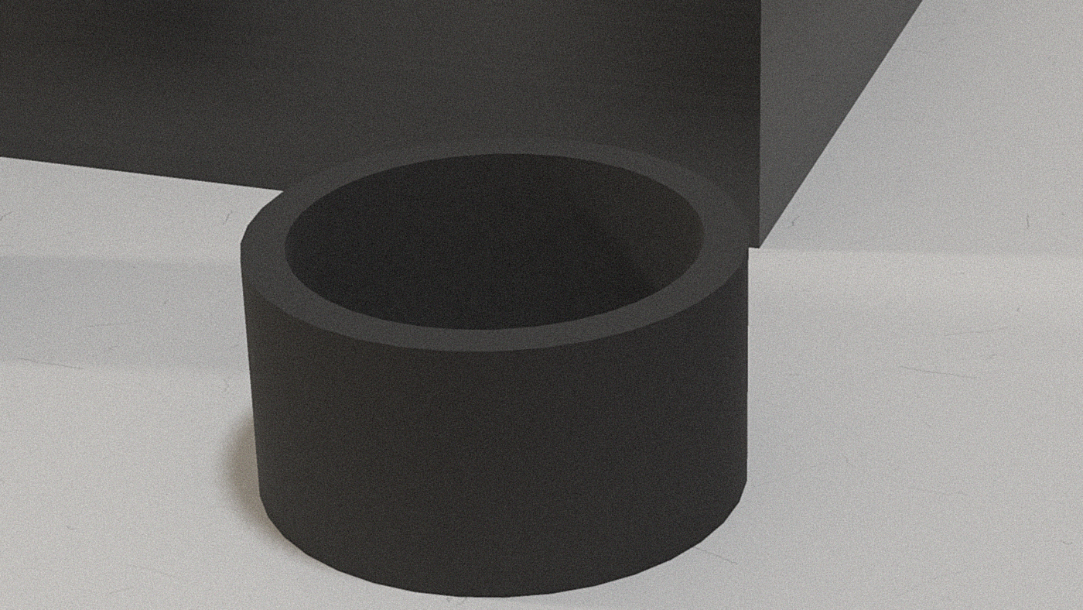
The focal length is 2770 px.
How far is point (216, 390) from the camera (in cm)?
55.4
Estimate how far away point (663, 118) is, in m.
0.60
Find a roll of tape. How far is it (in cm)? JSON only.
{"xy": [502, 410], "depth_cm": 46.5}
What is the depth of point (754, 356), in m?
0.56
